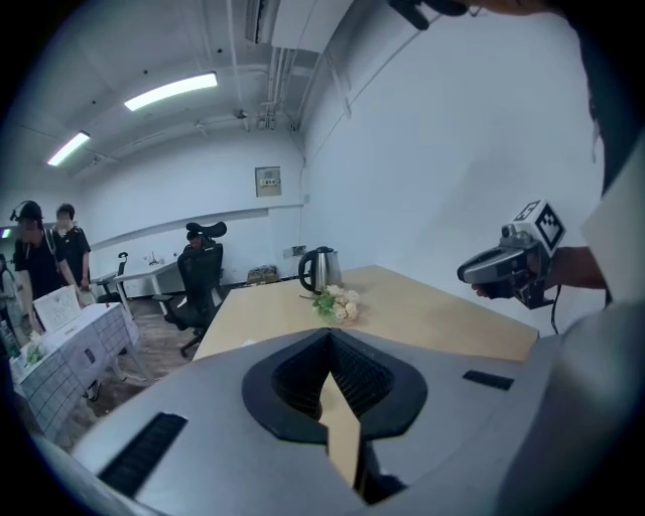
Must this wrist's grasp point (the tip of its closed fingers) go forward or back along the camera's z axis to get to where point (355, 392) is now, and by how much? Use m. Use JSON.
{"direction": "back", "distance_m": 0.038}

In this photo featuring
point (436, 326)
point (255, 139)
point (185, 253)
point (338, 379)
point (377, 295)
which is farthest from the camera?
point (255, 139)

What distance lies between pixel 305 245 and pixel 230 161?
82.15 inches

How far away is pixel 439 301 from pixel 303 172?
2839mm

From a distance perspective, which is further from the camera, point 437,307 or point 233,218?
point 233,218

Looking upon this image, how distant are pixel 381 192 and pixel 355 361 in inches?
40.28

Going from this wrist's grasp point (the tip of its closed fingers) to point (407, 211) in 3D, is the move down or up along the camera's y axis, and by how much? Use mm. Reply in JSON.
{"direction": "up", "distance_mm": 306}

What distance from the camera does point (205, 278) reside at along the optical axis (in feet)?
3.41

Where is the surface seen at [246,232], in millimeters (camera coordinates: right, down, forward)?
(-1439, -472, 2575)

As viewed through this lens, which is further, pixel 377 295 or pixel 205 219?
pixel 205 219

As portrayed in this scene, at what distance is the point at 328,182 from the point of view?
1.69m

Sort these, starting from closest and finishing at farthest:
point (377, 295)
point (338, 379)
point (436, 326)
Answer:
point (338, 379)
point (436, 326)
point (377, 295)

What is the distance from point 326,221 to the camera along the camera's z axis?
6.313 feet

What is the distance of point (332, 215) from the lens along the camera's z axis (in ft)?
5.66

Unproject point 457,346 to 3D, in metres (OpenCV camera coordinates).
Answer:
(0.357, 0.239, 0.300)

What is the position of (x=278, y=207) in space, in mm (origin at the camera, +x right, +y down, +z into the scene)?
(-847, -929, 2622)

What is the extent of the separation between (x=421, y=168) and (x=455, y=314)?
65.4cm

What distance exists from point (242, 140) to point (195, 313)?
2.85 m

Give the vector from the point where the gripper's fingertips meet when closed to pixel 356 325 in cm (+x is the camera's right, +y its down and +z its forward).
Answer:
(9.4, 16.8, 36.3)

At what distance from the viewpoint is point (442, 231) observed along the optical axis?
56.8 centimetres

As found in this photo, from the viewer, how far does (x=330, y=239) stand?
189.2 cm

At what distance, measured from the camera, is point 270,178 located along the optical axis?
2469 millimetres

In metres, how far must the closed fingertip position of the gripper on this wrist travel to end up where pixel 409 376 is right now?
0.07

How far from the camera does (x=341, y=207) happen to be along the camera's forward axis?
4.841 ft

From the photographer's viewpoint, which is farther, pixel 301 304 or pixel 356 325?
pixel 301 304

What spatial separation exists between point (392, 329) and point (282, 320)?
0.38 metres

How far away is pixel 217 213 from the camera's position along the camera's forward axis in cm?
229.5
